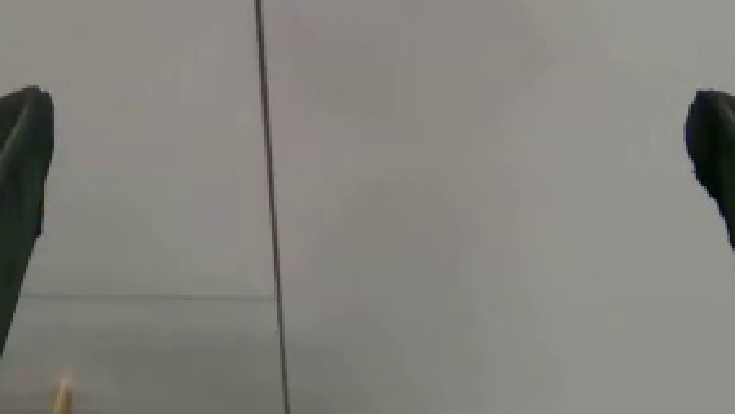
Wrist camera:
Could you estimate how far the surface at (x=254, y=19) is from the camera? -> ~0.403 m.
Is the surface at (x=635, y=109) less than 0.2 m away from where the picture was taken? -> No.
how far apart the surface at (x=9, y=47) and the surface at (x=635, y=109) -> ~0.325 m.
